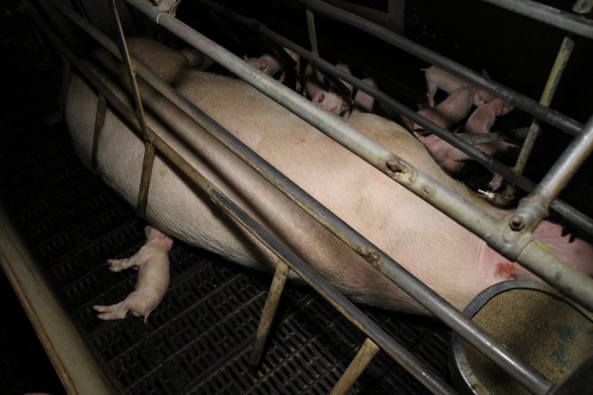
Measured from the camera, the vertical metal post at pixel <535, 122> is 1.62 m away.
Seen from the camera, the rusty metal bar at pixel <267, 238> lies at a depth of 1.33 m.
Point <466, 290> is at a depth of 1.54 m.
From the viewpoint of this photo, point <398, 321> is 2.00 m away.
